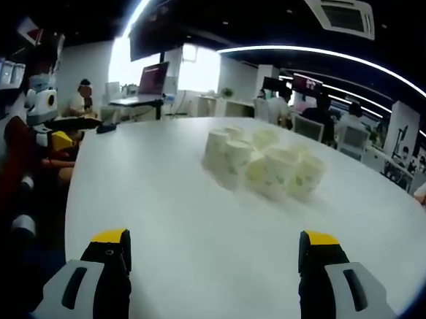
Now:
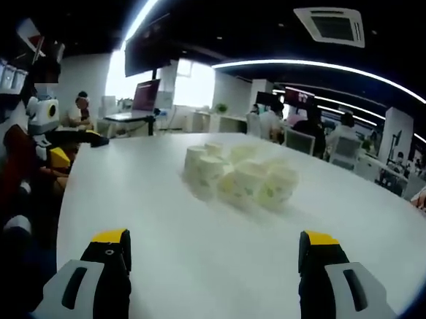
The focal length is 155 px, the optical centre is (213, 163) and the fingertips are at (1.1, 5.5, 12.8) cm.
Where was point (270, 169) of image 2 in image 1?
[300, 156]
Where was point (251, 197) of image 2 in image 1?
[282, 185]
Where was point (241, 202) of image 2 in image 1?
[270, 191]
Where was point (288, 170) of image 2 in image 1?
[314, 158]
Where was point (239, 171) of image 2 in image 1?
[269, 158]
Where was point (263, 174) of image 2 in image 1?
[294, 162]
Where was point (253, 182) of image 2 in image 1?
[284, 170]
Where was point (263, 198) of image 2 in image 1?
[292, 186]
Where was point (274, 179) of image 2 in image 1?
[304, 167]
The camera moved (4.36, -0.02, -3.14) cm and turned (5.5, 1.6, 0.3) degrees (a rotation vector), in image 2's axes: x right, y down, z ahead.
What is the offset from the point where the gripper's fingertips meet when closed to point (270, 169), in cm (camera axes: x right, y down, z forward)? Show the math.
Match in image 1: (300, 156)
Lens distortion: too large to triangulate
Depth ≈ 31.7 cm
Right of the camera ≈ 12.4 cm
Down from the camera ≈ 1.4 cm
Offset = (right, down, depth) - fingertips = (12.4, 1.4, 31.7) - (1.1, 5.5, 12.8) = (11.3, -4.1, 18.9) cm
Between the fingers? no
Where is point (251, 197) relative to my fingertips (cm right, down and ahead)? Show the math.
Match in image 1: (282, 185)
Lens distortion: too large to triangulate
Depth ≈ 29.2 cm
Right of the camera ≈ 7.5 cm
Down from the camera ≈ 6.7 cm
Offset = (right, down, depth) - fingertips = (7.5, 6.7, 29.2) - (1.1, 5.5, 12.8) = (6.4, 1.2, 16.4) cm
Between the fingers? no
